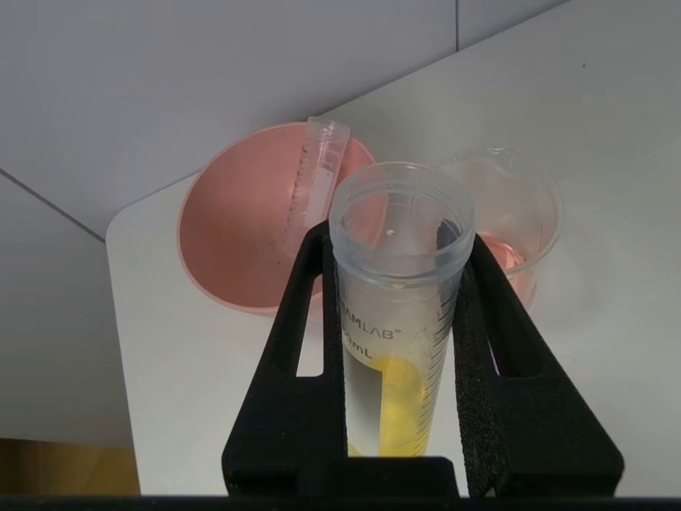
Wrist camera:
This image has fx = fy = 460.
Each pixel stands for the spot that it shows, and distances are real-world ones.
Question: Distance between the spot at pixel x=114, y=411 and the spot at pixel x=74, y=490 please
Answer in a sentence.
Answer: I get 449 millimeters.

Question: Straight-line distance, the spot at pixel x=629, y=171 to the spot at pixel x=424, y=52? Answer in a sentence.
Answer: They're about 210 millimeters apart.

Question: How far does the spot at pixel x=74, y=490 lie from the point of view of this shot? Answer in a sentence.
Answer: That's 1125 millimeters.

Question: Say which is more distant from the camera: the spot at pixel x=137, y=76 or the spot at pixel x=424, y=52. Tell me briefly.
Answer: The spot at pixel x=424, y=52, I'd say.

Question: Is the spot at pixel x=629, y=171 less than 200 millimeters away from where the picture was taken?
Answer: nope

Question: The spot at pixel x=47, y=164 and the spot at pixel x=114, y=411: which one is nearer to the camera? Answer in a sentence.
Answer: The nearer one is the spot at pixel x=47, y=164.

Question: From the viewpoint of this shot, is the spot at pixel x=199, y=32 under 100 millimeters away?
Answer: nope

